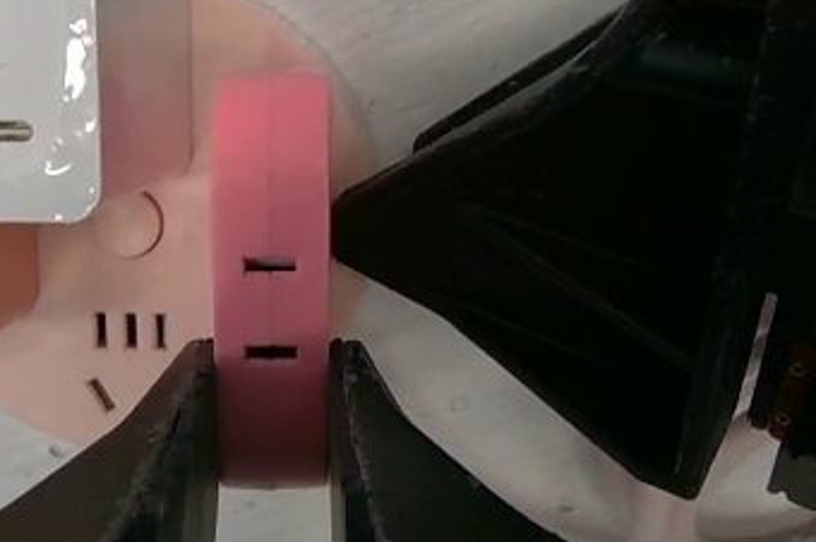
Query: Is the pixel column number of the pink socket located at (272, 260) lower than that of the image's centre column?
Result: yes
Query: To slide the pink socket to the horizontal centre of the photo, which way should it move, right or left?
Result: right
